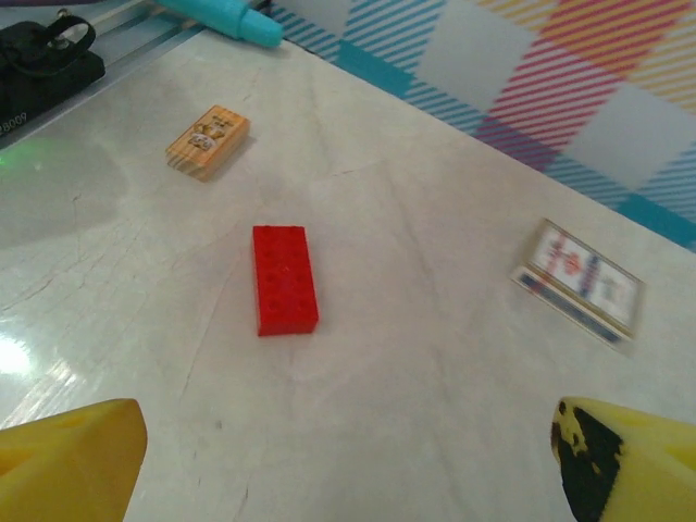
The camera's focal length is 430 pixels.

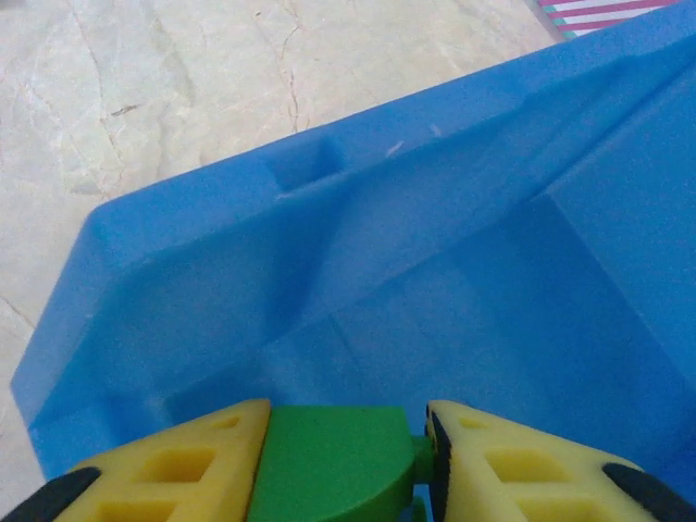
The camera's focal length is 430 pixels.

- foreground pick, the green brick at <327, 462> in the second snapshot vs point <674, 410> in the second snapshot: the green brick at <327, 462> in the second snapshot
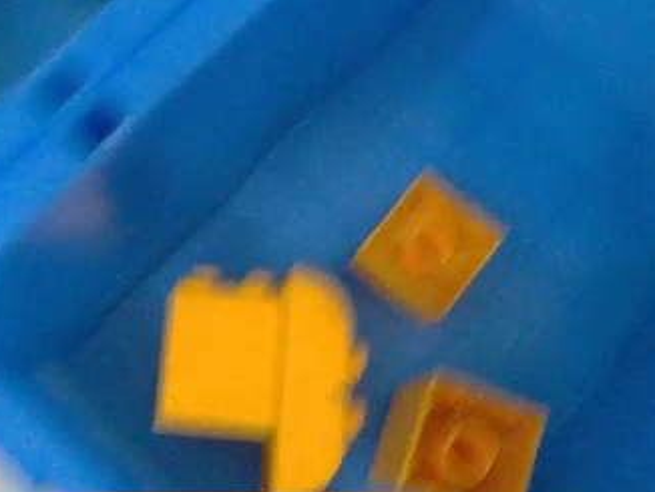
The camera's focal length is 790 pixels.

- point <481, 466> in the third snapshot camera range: 21 centimetres
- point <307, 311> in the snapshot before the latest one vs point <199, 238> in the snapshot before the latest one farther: point <307, 311> in the snapshot before the latest one
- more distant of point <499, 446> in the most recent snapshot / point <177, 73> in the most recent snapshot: point <499, 446> in the most recent snapshot
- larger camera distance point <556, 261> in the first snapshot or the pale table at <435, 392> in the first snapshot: point <556, 261> in the first snapshot
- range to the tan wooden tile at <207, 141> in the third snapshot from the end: 29 centimetres
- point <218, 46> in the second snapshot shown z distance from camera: 21 centimetres
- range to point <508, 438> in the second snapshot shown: 7 centimetres
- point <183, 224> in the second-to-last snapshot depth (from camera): 6 centimetres
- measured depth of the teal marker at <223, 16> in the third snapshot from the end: 36 centimetres
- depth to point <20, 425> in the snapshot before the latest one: 14 centimetres
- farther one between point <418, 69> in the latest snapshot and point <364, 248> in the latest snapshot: point <418, 69> in the latest snapshot
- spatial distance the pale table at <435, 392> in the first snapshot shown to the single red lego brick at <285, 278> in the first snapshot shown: 11 centimetres
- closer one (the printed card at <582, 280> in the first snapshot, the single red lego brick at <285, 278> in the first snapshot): the single red lego brick
